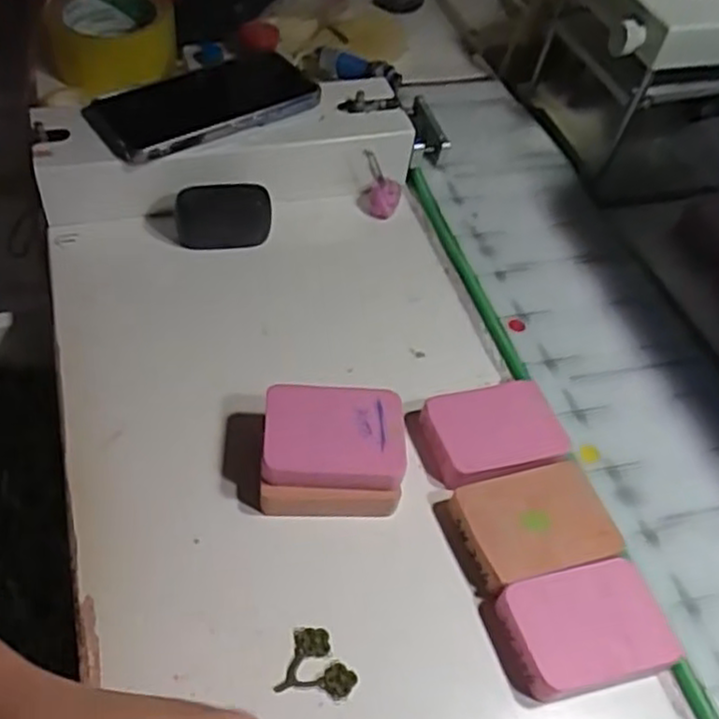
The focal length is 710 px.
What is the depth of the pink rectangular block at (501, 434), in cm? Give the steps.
Edges: (417, 451), (555, 414)
Real size parallel to the image plane ≈ 7.6 cm
Apparent size = √((555 − 417)² + (451 − 414)²) = 143 px
Depth = focal length × real size ÷ apparent size = 710 × 7.6 ÷ 143 = 37.7 cm
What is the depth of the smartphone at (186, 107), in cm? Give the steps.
Edges: (99, 139), (306, 76)
Real size parallel to the image plane ≈ 15.0 cm
Apparent size = √((306 − 99)² + (139 − 76)²) = 216 px
Depth = focal length × real size ÷ apparent size = 710 × 15.0 ÷ 216 = 49.3 cm
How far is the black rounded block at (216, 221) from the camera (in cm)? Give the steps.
Edges: (173, 216), (272, 216)
Real size parallel to the image plane ≈ 6.6 cm
Apparent size = 272 − 173 = 99 px
Depth = focal length × real size ÷ apparent size = 710 × 6.6 ÷ 99 = 47.3 cm
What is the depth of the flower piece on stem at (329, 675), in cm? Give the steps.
Edges: (274, 686), (355, 686)
Real size parallel to the image plane ≈ 3.6 cm
Apparent size = 355 − 274 = 81 px
Depth = focal length × real size ÷ apparent size = 710 × 3.6 ÷ 81 = 31.6 cm
